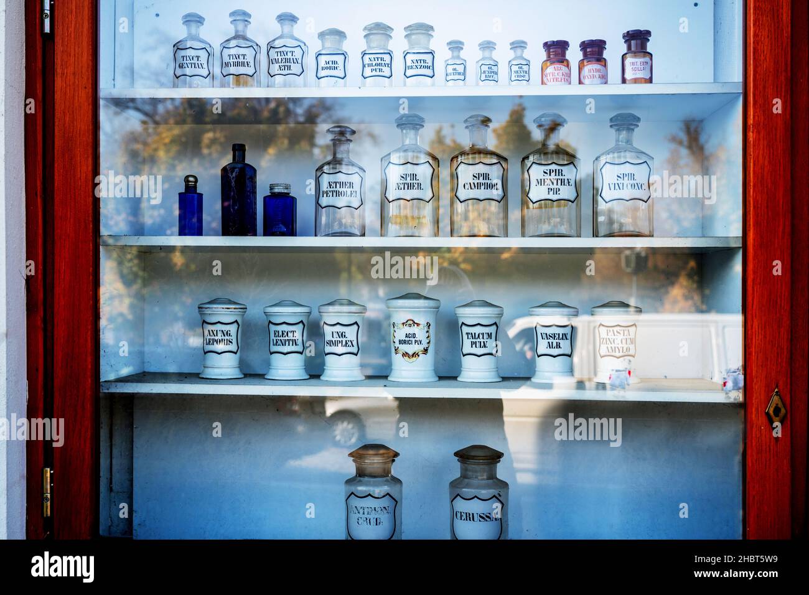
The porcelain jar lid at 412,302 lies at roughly 1.55 m from the camera.
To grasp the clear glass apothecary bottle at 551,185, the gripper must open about 0.09 m.
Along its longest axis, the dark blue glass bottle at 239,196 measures 0.16 m.
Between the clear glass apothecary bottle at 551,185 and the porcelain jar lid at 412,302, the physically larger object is the clear glass apothecary bottle.
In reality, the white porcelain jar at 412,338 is 0.07 m wide.
